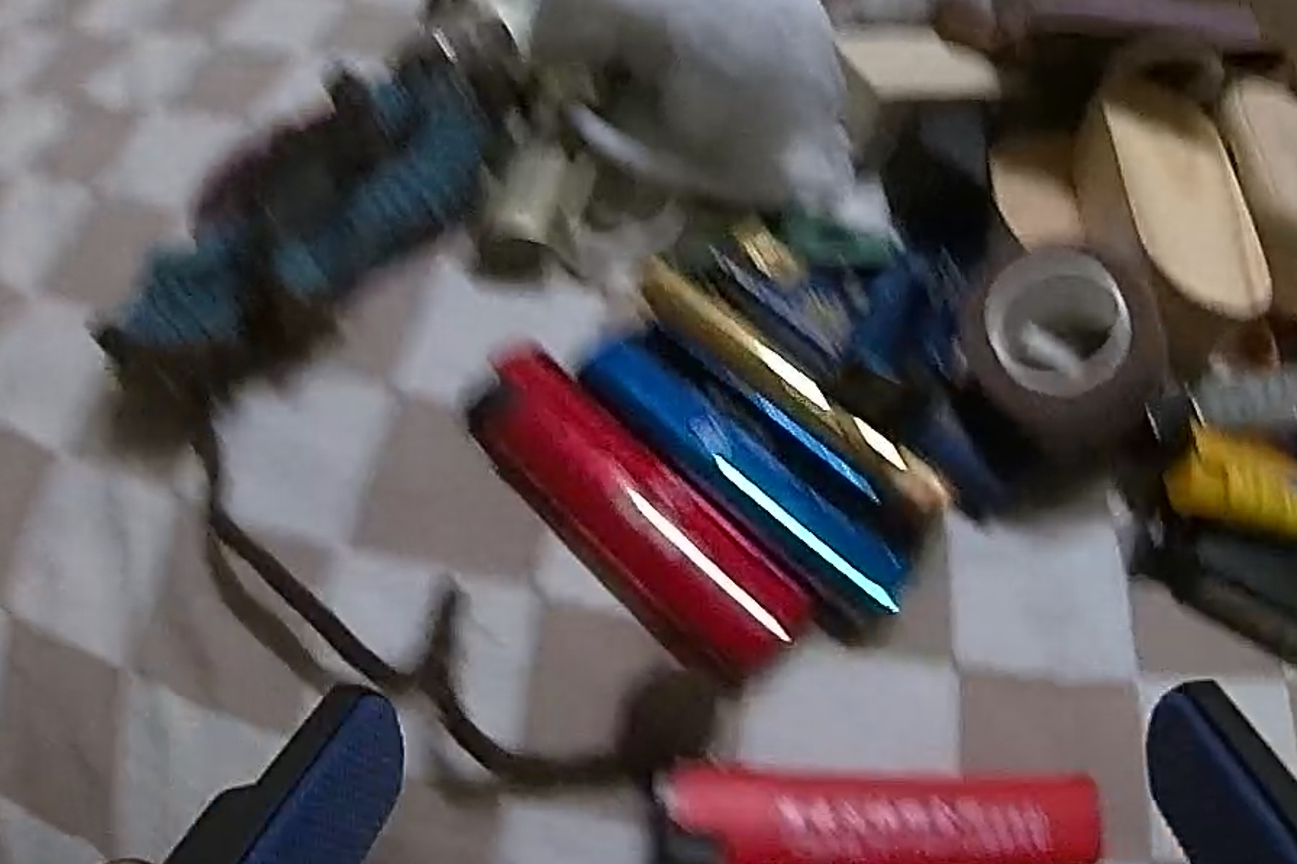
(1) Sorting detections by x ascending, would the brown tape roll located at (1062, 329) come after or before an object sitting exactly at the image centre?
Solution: after
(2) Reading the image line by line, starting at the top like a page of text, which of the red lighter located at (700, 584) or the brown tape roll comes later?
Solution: the red lighter
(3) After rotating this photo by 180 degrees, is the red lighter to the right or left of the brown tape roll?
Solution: right
